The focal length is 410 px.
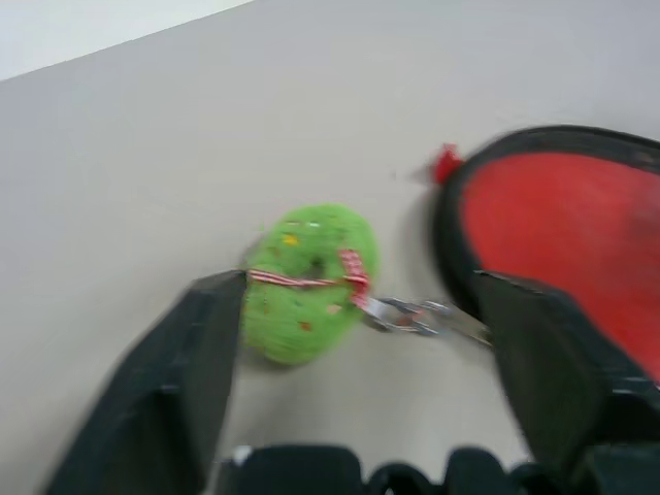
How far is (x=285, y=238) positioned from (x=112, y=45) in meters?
0.27

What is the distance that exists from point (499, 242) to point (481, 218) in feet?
0.05

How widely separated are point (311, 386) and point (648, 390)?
108 millimetres

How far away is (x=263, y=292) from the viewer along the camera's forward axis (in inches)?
6.50

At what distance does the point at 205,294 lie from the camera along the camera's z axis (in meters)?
0.08

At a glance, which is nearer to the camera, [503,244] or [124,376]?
[124,376]

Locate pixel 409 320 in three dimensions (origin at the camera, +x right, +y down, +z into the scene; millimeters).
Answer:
(33, 29, 167)

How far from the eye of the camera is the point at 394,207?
0.680ft

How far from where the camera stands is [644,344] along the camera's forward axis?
0.520ft

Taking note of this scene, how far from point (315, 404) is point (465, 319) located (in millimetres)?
72

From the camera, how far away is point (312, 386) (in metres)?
0.15

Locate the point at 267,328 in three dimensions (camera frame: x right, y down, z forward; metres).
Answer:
(-0.023, 0.030, 0.156)

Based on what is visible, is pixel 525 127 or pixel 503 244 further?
pixel 525 127

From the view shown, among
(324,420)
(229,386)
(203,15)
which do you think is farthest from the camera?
(203,15)

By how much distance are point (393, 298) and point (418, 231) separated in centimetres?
4.2

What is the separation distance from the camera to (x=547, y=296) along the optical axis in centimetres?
7.7

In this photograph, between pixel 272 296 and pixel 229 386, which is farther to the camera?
pixel 272 296

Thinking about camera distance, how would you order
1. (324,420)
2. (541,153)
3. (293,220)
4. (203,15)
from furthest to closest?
(203,15), (541,153), (293,220), (324,420)

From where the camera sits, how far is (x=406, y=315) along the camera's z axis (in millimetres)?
169

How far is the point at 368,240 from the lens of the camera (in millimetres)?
183

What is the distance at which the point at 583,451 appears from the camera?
0.214ft

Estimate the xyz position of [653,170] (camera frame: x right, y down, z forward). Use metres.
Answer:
(0.187, -0.045, 0.231)

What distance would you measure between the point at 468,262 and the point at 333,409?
8.8 centimetres
